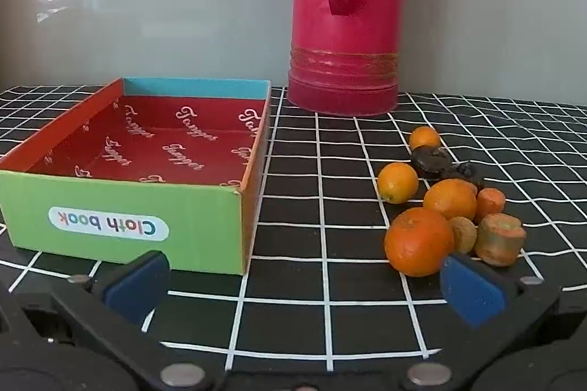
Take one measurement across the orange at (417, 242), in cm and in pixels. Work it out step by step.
True span: about 4.1 cm
Endpoints: (398, 270), (438, 213)
Span in the image = sqrt((438 - 398)^2 + (270 - 213)^2) = 70 px
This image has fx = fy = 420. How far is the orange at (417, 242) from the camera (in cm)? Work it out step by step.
Depth = focal length * true span / span in the image = 420 * 4.1 / 70 = 24.6 cm
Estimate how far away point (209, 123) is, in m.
0.444
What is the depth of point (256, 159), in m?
0.271
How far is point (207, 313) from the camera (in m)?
0.208
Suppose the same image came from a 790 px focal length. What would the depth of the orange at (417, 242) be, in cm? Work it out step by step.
Depth = focal length * true span / span in the image = 790 * 4.1 / 70 = 46.3 cm
